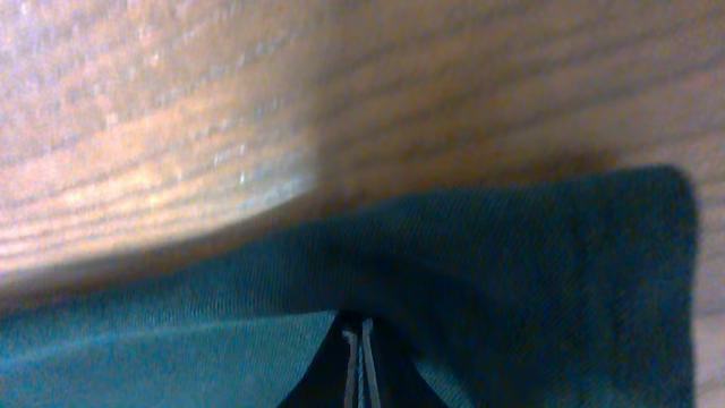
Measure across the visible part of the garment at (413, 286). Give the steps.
Real span ≈ 14.5 cm
Edge pixels: (125, 286), (691, 286)
Apparent span = 691 - 125 = 566 px
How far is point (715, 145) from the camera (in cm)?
7.1
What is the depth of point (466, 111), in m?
0.078
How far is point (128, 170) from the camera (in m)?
0.098
